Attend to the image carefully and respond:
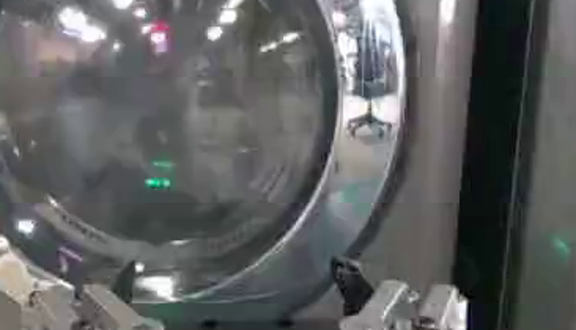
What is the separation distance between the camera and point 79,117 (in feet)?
2.082

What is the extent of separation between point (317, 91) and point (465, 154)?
0.676 feet

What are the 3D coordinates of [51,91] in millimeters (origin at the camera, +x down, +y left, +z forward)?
(-93, 301, 626)

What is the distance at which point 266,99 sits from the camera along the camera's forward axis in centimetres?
62.2

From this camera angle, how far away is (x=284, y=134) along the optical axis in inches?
24.86

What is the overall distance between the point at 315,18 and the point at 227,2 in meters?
0.107

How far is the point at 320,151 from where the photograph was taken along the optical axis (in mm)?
621

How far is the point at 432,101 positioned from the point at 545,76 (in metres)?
0.133

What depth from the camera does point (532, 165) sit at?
0.660m

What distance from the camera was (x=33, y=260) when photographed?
0.641 m

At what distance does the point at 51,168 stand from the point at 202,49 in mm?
260

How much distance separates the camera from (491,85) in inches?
25.35

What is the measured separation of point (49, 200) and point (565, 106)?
64.2 centimetres

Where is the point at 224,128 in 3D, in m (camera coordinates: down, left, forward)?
(-0.045, 0.079, 0.631)

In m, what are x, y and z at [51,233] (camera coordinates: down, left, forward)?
(0.091, 0.315, 0.658)

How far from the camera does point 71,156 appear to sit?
2.131ft

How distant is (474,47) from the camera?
629 mm

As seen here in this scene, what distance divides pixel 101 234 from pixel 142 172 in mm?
107
